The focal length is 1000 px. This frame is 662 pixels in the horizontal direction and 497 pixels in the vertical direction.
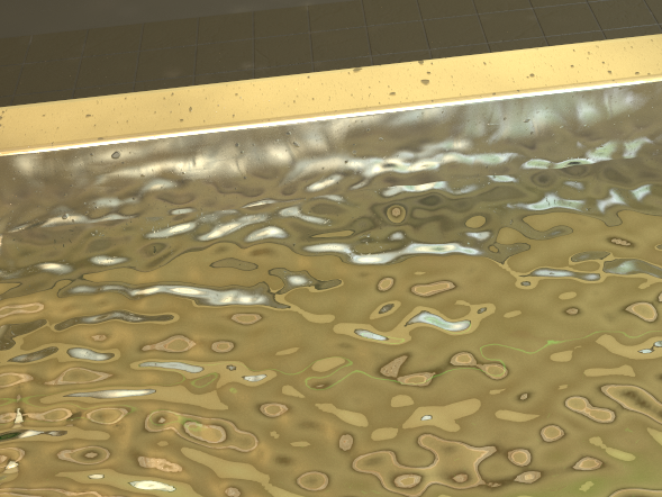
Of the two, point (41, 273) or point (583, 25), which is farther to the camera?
point (583, 25)

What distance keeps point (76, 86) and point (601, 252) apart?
190 centimetres

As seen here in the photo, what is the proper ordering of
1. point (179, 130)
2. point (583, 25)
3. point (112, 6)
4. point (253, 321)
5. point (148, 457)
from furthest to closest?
point (112, 6) → point (583, 25) → point (179, 130) → point (253, 321) → point (148, 457)

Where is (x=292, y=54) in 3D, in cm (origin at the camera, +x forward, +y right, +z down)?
(268, -10, -52)

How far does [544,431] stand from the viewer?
918mm

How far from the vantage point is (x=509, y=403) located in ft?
3.12

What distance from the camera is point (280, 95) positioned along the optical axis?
1177mm

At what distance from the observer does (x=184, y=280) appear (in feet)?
3.72

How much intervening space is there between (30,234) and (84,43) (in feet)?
5.70

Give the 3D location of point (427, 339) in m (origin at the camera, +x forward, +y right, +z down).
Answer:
(1.02, 0.10, 0.09)

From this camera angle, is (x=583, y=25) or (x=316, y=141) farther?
(x=583, y=25)

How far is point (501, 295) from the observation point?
106cm

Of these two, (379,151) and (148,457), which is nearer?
(148,457)

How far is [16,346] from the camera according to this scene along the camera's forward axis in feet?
3.54

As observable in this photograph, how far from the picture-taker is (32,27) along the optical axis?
9.60 feet

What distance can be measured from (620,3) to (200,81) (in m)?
1.17

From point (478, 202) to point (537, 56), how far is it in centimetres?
19

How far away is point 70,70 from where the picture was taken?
2730 millimetres

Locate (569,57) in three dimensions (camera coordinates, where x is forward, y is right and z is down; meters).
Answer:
(1.17, 0.28, -0.23)

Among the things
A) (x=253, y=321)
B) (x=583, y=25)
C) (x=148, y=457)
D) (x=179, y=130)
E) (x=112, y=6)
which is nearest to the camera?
(x=148, y=457)

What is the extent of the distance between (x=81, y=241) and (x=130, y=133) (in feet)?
0.48

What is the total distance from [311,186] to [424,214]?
14 cm

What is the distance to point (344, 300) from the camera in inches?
42.4
